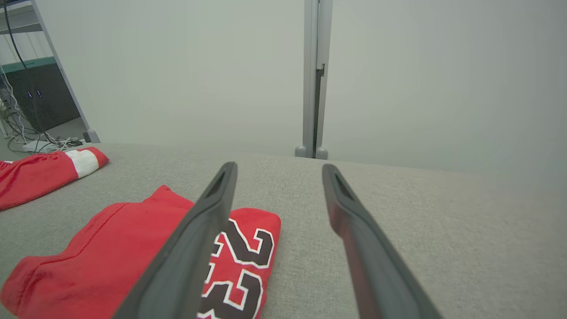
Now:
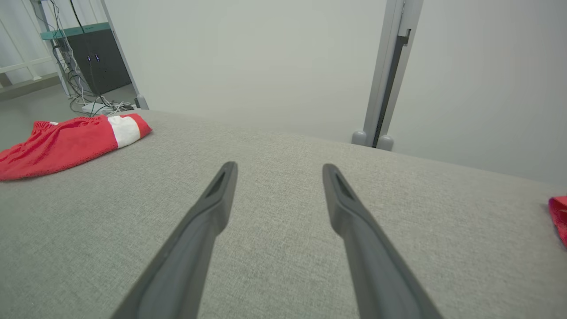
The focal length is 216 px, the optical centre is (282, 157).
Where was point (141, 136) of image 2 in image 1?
[100, 166]
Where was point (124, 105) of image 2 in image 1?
[71, 140]
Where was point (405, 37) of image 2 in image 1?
[322, 70]
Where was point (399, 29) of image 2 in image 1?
[316, 64]
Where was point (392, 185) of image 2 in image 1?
[308, 181]
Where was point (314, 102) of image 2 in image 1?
[260, 124]
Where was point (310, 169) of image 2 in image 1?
[248, 177]
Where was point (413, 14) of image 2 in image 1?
[324, 52]
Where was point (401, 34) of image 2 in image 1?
[318, 68]
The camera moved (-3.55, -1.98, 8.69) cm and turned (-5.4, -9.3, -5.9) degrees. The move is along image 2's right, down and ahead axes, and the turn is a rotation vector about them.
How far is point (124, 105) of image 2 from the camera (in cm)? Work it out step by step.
In image 1: (71, 140)
Lens distortion: too large to triangulate
Depth by eye ≈ 143.3 cm
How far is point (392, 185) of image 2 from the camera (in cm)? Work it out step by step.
In image 1: (308, 181)
Lens distortion: small
Without the rotation = (308, 181) rotated by (5.4, 9.3, 5.9) degrees = (343, 165)
Shift in x = 343 − 392 = -49 px
Pixels from centre = 343 − 282 = 61 px
Depth = (focal length × move right − pixels from centre × move ahead) / shift = (216 × (-3.55) − 61 × 8.69) / (-49) = (-766.8 − 530.09) / (-49) = -1296.89 / (-49) = 26.5 cm
